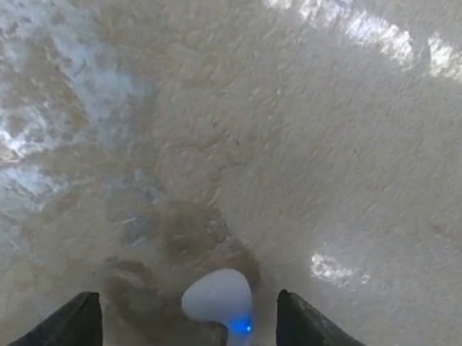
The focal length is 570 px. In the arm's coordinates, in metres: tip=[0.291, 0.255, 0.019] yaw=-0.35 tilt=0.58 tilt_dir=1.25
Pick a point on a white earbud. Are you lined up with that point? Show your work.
White earbud: at (218, 299)
Going straight down, the gripper lands at: (189, 290)
Gap right in the image ≈ 0.008 m
Gap up in the image ≈ -0.002 m
Image right, in the arm's axes = (cos(yaw), sin(yaw)) = (cos(-0.35), sin(-0.35)) = (0.939, -0.343)
Image up, in the arm's axes = (-sin(yaw), cos(yaw)) = (0.343, 0.939)
Move = gap right × image right + gap up × image up = 0.008 × (0.939, -0.343) + (-0.002) × (0.343, 0.939) = (0.007, -0.005) m
Target = tip + move = (0.291, 0.255) + (0.007, -0.005) = (0.298, 0.250) m
Length of the move = √(0.007² + (-0.005)²) = 0.009 m
Lined up (within 0.02 m)? 0.009 < 0.02, so yes
